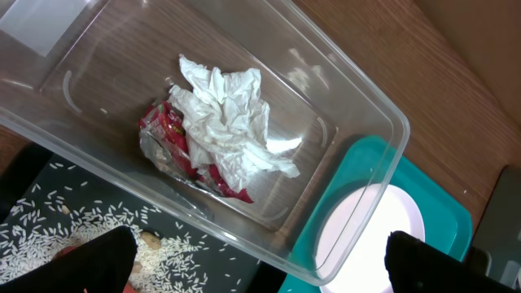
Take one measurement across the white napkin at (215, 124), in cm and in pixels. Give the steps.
Real size ≈ 8.7 cm
Opposite edges: (187, 136), (267, 104)
Size in the image = √((267 - 187)² + (136 - 104)²) = 86 px
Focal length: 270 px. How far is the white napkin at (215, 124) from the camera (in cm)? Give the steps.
Distance from the camera = focal length × real size / size in the image = 270 × 8.7 / 86 = 27.3 cm
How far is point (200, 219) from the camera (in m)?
0.202
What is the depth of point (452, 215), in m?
0.451
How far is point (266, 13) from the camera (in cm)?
24.2
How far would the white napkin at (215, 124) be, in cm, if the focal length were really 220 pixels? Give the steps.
Distance from the camera = focal length × real size / size in the image = 220 × 8.7 / 86 = 22.3 cm
